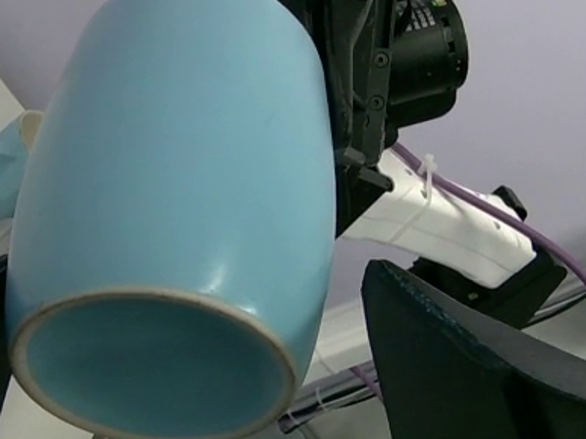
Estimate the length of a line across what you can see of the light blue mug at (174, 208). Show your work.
Actual size: about 6.7 cm
Endpoints: (21, 188), (333, 230)
Apparent size = sqrt((333 - 21)^2 + (230 - 188)^2) = 315 px
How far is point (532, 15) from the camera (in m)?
0.726
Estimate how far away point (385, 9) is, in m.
0.263
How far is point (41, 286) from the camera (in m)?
0.104
